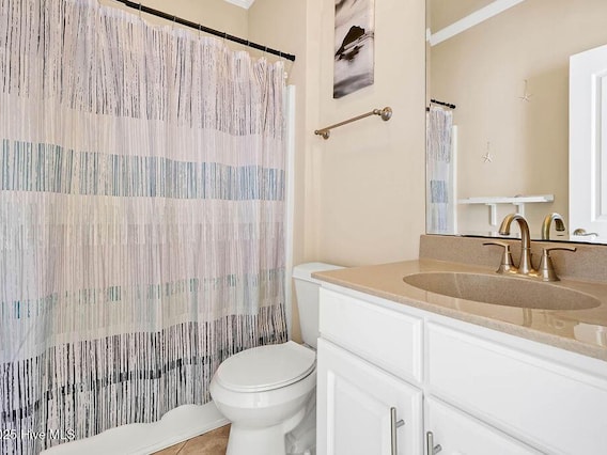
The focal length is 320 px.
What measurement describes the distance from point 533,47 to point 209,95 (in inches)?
51.1

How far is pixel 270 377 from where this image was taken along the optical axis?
1198mm

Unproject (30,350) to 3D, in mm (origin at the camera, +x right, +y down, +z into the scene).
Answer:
(-977, 443, 1183)

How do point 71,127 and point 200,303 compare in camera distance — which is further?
point 200,303

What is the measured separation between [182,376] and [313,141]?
4.48 ft

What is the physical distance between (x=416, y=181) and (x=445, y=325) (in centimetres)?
78

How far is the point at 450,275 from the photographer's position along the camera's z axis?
98 centimetres

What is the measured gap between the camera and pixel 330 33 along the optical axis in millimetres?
1719

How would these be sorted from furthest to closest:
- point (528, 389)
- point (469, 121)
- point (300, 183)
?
point (300, 183)
point (469, 121)
point (528, 389)

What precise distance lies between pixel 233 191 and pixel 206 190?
13cm

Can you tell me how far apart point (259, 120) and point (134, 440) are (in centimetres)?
160

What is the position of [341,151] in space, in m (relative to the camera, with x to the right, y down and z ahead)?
(0.20, -0.40, 1.65)

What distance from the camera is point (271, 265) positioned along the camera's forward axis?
5.66ft

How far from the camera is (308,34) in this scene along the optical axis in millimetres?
1754

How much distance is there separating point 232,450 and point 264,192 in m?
1.14

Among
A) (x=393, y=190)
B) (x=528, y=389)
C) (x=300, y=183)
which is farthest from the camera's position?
(x=300, y=183)

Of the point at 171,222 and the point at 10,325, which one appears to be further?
the point at 171,222

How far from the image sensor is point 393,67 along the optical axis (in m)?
1.37

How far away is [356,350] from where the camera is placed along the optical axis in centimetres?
83

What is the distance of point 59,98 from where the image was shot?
1.25 metres

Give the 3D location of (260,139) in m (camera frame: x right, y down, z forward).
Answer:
(-0.22, -0.46, 1.67)

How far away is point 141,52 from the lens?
4.53ft

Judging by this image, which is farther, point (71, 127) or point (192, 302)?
point (192, 302)
